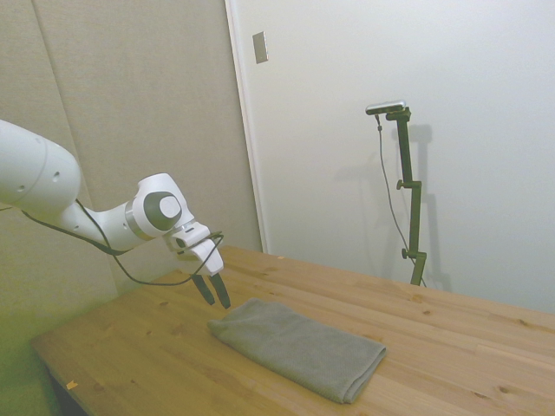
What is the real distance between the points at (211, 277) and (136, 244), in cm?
17.8
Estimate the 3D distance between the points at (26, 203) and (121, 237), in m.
0.222
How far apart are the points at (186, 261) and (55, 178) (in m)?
0.397
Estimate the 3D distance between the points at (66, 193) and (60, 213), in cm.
5.9
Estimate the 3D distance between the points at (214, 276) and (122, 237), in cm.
21.7
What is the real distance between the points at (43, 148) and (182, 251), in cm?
37.9
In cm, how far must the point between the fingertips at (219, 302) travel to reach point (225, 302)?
5.1
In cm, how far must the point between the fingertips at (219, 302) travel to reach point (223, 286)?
7.3
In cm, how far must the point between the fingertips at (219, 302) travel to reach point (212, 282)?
9.2
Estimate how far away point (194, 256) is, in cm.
78.6
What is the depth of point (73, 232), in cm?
64.5
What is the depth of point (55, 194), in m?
0.503
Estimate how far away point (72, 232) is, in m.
0.644
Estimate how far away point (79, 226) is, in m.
0.644
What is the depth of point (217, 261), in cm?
75.3
